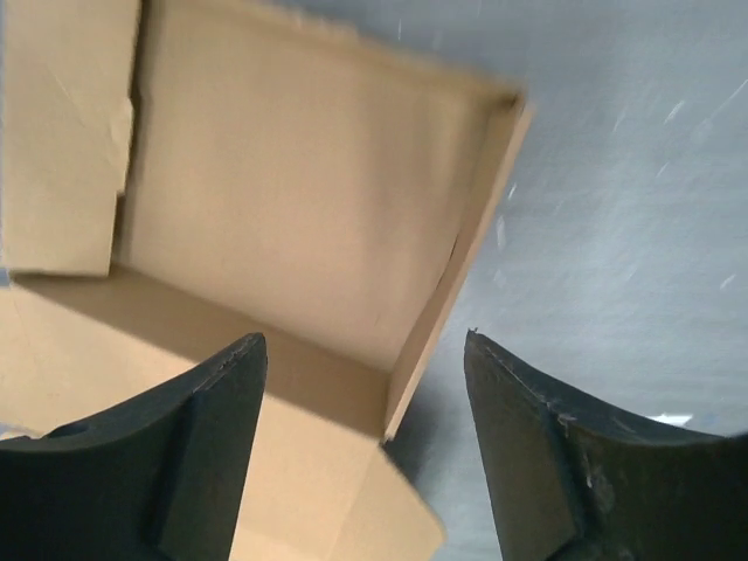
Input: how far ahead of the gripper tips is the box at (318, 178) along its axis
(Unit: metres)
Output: 0.150
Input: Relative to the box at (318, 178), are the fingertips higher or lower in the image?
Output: lower
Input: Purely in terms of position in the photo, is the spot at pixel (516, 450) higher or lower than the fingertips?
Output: lower
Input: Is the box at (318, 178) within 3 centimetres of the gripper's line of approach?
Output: no
